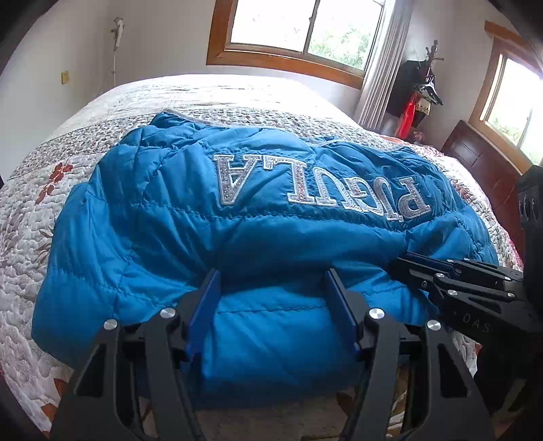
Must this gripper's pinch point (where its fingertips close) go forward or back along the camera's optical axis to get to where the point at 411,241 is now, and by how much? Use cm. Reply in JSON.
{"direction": "forward", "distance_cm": 3.0}

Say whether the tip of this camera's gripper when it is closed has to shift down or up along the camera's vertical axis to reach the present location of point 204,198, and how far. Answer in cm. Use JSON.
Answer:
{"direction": "up", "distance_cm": 5.0}

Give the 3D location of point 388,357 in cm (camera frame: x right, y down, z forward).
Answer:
(3.7, 4.2, 4.9)

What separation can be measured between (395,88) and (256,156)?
2.249 m

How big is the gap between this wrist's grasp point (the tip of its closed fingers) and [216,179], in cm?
7.5

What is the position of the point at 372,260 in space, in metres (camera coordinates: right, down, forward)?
(0.071, 0.027, 0.136)

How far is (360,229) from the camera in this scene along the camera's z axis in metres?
0.139

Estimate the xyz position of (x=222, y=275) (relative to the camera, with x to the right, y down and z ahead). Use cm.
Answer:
(-2.9, 3.0, 11.7)

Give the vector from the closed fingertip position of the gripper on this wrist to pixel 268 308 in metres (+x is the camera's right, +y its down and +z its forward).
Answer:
(-0.002, 0.011, -0.024)

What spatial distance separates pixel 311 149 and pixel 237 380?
20.2 centimetres

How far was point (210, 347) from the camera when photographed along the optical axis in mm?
86

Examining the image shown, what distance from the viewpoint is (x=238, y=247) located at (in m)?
0.118

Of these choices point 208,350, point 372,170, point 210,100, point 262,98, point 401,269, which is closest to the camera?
point 208,350

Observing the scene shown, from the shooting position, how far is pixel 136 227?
11.2 centimetres

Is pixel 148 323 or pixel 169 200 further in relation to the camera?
pixel 169 200

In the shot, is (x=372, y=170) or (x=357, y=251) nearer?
(x=357, y=251)

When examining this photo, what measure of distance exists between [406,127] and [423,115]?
0.370 m

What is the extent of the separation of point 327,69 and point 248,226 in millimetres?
1993

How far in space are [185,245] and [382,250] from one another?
13.6 centimetres

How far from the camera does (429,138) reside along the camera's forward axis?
1871 millimetres

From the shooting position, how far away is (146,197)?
0.387 ft

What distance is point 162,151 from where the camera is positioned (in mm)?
143

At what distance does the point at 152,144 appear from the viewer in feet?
0.490

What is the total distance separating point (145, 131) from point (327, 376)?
24.1 centimetres

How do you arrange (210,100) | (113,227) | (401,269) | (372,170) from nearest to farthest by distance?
(113,227) < (401,269) < (372,170) < (210,100)

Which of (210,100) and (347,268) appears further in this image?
(210,100)

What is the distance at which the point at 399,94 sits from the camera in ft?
5.018
